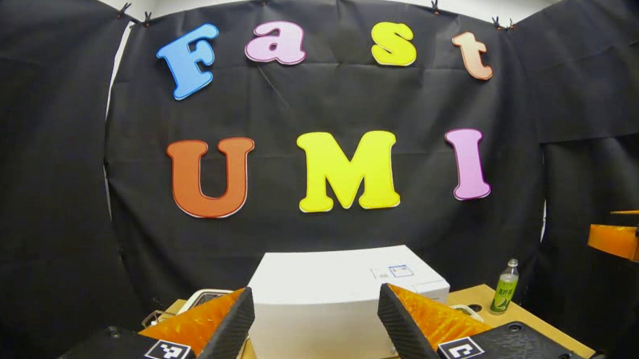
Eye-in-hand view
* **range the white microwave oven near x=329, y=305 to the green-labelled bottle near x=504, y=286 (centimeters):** 48.5
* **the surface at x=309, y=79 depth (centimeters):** 78.9
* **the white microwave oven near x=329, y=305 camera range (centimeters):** 38.3
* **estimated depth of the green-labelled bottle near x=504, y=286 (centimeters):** 48.4
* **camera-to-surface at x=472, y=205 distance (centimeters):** 80.9
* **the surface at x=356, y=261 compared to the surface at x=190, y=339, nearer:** surface at x=190, y=339
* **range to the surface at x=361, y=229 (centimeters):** 80.7
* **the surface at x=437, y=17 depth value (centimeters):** 83.3
